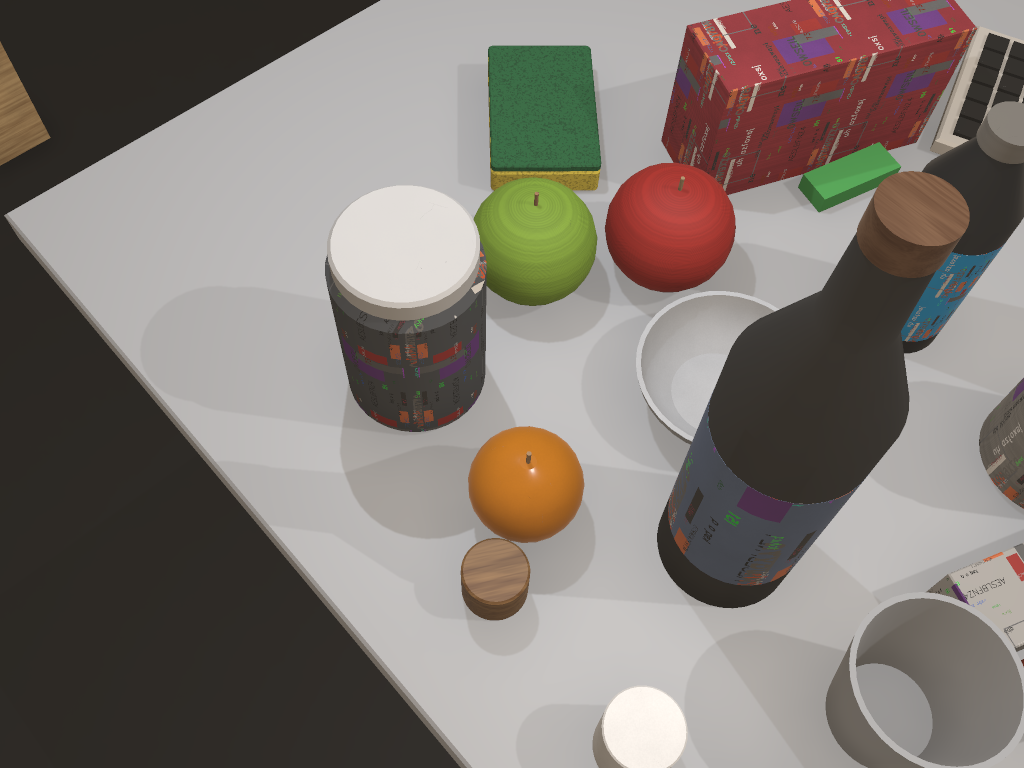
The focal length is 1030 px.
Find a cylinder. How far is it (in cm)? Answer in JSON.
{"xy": [640, 730], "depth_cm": 48.9}
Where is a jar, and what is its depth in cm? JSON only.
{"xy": [409, 305], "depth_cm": 49.8}
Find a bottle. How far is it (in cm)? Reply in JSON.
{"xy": [807, 404], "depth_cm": 39.0}
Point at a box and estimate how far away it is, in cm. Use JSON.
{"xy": [809, 84], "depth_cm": 63.6}
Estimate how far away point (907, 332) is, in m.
0.630
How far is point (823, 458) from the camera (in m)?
0.402
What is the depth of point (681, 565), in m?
0.552
